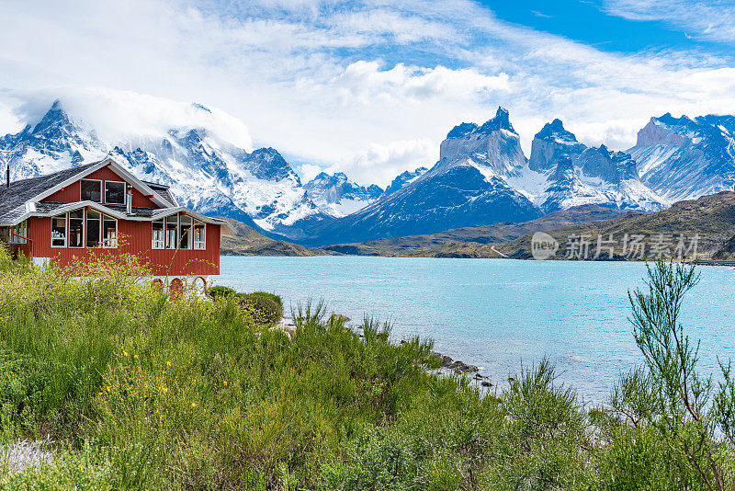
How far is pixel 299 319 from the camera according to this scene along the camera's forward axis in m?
10.2

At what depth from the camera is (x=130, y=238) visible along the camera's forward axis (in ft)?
88.2

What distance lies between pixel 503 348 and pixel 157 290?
73.5 feet

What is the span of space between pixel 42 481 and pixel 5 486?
0.72ft

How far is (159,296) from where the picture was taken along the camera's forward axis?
10336 millimetres

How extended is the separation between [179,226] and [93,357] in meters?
24.5

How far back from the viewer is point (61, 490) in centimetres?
316

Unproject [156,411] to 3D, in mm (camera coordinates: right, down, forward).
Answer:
(-2442, 1920, 4848)

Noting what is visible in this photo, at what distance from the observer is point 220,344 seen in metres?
8.04

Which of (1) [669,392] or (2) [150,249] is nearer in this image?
(1) [669,392]

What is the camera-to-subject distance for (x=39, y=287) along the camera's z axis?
34.0 ft

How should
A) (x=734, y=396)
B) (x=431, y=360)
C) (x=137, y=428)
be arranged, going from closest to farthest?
(x=734, y=396) < (x=137, y=428) < (x=431, y=360)

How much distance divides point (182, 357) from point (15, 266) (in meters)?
13.8

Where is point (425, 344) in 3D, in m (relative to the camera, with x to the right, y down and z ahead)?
(1.78, 3.01, 12.77)

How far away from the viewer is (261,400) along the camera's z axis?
5707mm

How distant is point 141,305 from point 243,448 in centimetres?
627

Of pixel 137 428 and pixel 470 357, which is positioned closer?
pixel 137 428

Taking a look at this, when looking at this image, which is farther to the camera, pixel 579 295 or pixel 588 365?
pixel 579 295

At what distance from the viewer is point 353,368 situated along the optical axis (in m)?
9.01

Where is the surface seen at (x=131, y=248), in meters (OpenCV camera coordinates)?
(-15.28, 0.21, 27.14)

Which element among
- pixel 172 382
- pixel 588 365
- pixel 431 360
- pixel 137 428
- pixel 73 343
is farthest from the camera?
pixel 588 365

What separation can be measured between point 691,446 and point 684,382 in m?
0.62

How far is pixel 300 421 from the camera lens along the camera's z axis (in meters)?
5.31
